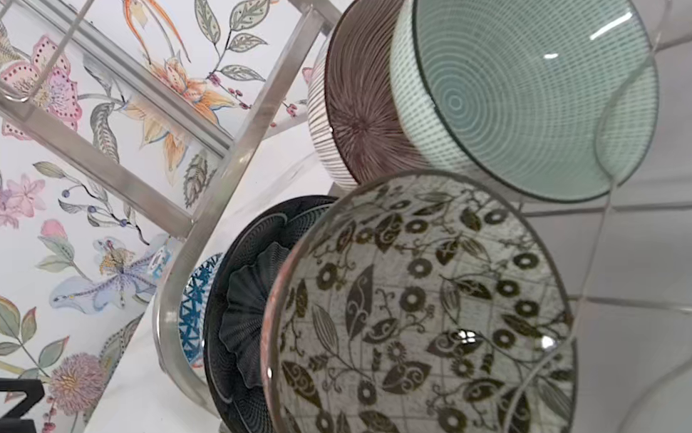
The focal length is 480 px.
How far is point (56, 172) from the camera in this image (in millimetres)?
669

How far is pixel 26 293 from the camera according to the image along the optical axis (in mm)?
626

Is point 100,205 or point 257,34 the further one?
point 100,205

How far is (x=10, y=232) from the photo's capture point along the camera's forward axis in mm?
617

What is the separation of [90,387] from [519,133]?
703mm

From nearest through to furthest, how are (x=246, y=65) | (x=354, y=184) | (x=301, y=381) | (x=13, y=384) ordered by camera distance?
1. (x=301, y=381)
2. (x=354, y=184)
3. (x=13, y=384)
4. (x=246, y=65)

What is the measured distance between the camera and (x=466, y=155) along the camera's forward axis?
0.634ft

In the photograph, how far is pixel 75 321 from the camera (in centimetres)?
67.4

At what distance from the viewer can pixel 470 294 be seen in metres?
0.218

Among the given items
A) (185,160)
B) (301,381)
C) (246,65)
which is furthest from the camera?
(185,160)

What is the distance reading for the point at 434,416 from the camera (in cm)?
21.3

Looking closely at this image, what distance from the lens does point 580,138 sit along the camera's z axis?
24.9 centimetres

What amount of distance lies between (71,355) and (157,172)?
1.052ft

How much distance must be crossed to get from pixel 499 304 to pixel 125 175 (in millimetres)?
174

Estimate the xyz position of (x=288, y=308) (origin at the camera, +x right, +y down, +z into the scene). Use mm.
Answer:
(-23, 33, 186)

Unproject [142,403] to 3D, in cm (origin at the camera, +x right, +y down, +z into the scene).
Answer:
(-23.9, 21.0, 52.6)

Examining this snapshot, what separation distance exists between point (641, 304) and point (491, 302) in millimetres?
73

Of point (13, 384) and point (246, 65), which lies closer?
point (13, 384)

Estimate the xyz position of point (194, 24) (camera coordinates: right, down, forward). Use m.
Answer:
(-0.207, -0.248, 0.627)

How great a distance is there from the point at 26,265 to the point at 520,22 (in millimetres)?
689

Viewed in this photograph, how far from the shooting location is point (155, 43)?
68.3 centimetres

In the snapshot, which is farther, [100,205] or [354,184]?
[100,205]

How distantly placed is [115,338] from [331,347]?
0.643m
